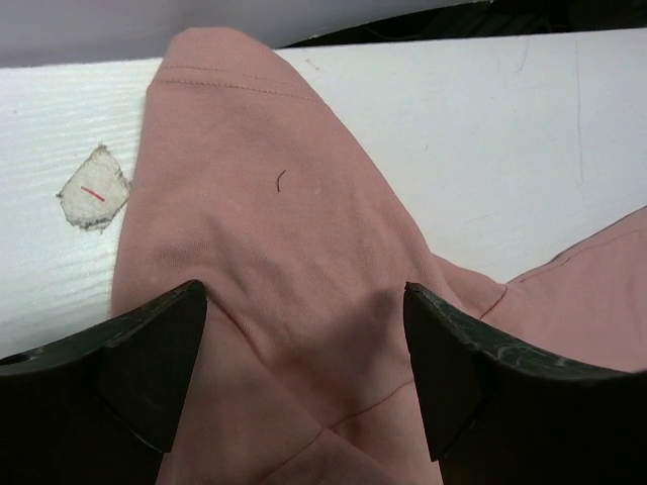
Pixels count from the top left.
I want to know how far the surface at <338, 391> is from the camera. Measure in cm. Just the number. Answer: 15.9
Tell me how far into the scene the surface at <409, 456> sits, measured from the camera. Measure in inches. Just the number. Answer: 6.4
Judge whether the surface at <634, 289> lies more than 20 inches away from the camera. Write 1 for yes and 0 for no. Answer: 0
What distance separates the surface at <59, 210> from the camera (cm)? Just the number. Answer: 14.1
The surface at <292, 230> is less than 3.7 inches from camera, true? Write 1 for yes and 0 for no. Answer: 0
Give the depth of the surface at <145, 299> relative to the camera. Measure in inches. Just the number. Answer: 5.6
